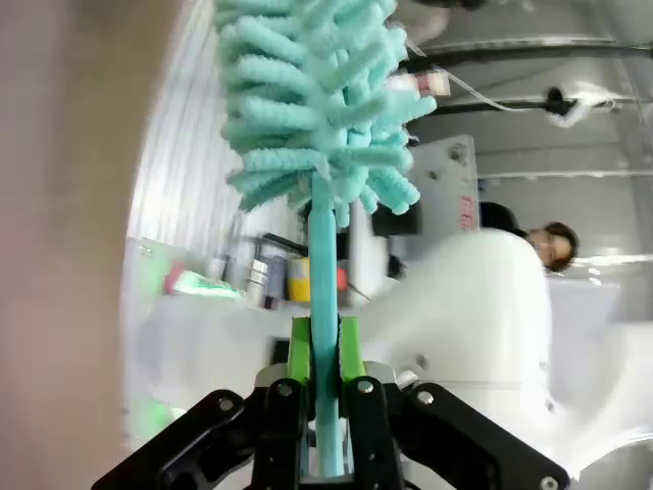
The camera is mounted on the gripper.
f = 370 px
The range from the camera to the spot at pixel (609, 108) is 208.4 cm.
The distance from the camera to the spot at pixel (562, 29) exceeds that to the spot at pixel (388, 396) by 220.2 cm.
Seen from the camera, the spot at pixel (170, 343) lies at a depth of 34.4 cm.
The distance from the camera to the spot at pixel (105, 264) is 19.9 cm.
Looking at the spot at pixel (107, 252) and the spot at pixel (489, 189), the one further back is the spot at pixel (489, 189).
